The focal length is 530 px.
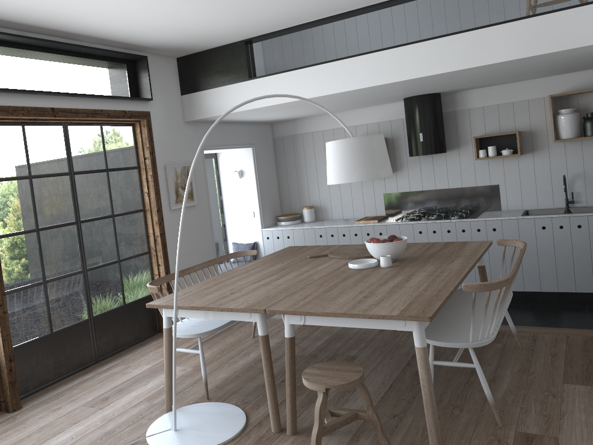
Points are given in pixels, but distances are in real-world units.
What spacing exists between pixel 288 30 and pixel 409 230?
260cm

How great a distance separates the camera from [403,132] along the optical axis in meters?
6.53

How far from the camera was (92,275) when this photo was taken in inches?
185

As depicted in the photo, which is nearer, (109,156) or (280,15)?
(280,15)

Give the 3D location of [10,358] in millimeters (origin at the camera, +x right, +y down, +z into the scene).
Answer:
(-2090, 998, 3827)

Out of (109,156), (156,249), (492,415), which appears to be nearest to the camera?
(492,415)

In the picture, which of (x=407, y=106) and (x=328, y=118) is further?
(x=328, y=118)

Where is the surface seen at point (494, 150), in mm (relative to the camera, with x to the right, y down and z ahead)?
(2134, -791, 5876)

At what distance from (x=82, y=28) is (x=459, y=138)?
13.9ft

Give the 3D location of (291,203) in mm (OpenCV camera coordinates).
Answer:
(-74, -266, 7390)

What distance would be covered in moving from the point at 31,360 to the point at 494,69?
449 centimetres

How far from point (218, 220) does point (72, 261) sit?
2.80m

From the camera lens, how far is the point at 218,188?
7.16 m

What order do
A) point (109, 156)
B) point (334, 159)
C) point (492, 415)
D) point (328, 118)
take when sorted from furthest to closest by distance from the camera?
point (328, 118), point (109, 156), point (334, 159), point (492, 415)

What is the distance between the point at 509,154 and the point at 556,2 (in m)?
2.06

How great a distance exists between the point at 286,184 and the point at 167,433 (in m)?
4.53

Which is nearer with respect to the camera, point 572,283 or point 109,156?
point 109,156

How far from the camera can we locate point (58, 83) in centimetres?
440

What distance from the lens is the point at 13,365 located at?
12.6 feet

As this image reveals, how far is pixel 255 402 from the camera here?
11.9 feet

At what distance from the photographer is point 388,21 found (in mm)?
4596

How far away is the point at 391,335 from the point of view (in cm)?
468

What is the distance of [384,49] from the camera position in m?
4.57
